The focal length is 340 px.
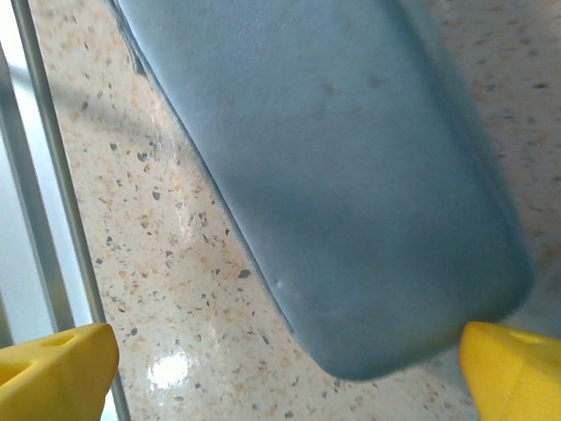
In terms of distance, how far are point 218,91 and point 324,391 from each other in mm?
119

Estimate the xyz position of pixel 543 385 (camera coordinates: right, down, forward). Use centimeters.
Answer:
(5.0, 3.3, 6.5)

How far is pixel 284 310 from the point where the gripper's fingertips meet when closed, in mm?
10

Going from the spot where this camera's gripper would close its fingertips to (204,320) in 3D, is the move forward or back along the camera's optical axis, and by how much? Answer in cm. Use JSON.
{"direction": "forward", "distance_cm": 4.6}

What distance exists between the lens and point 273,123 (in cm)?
9.6

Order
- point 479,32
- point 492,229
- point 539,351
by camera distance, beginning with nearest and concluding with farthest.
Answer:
point 539,351 → point 492,229 → point 479,32

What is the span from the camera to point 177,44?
0.097 metres

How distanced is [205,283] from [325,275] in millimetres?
61

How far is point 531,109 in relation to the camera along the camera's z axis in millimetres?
126

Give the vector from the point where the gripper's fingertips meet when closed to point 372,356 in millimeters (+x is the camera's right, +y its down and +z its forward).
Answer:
(24, 6, 4)

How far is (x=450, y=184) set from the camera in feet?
0.304

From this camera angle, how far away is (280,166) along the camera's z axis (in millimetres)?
97

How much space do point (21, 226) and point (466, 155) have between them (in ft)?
0.549

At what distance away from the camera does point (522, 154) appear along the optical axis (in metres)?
0.127

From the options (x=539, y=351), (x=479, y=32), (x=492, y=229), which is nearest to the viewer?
(x=539, y=351)

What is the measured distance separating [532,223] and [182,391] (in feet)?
0.504

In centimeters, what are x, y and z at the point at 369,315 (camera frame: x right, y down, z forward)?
(2.5, 2.8, 9.6)

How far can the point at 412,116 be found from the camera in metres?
0.094

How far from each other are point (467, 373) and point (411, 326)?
1.8 centimetres

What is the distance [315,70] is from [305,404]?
0.410 feet

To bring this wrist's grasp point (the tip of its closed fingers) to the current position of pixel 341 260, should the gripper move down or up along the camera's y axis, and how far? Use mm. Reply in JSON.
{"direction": "up", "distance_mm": 22}

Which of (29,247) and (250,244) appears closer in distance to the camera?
(250,244)

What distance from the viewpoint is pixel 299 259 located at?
3.85 inches

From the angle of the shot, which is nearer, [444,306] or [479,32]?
[444,306]

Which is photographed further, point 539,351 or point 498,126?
point 498,126

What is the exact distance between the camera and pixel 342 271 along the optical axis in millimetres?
96

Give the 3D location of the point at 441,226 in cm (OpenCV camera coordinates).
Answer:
(4.3, 0.3, 9.3)
